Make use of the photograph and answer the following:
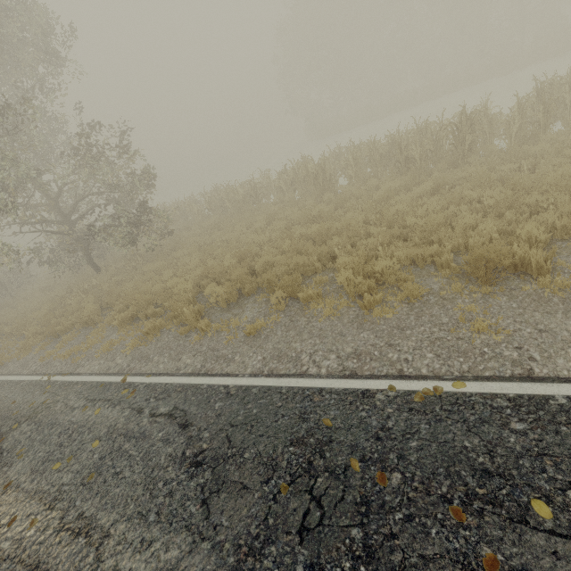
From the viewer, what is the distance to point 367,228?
28.4ft

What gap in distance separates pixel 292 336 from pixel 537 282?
4.27m

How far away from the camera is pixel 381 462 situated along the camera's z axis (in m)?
3.12

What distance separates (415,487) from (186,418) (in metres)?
3.48

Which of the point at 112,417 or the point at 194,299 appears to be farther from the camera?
the point at 194,299

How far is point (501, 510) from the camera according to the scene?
8.09 ft

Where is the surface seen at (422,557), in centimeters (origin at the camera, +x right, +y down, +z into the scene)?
(115, 228, 240)

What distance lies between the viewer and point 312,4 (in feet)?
106

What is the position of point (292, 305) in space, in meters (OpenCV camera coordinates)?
(0.16, 0.48, 6.79)

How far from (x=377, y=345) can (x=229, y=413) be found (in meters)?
2.65

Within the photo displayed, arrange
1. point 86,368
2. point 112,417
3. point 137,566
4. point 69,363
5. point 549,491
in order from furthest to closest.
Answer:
point 69,363 > point 86,368 > point 112,417 > point 137,566 > point 549,491

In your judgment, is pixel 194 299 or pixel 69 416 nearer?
pixel 69 416

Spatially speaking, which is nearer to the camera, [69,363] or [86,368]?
[86,368]

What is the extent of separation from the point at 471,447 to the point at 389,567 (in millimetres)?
1372

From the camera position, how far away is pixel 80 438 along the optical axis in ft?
17.2

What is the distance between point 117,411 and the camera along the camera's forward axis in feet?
18.2

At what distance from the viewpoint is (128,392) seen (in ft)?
19.7

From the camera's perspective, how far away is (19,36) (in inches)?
424

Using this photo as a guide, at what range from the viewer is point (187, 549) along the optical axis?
307 centimetres

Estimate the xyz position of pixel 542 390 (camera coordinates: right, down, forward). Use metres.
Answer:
(2.87, 1.17, 3.19)

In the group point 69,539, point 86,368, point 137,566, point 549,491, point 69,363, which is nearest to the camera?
point 549,491
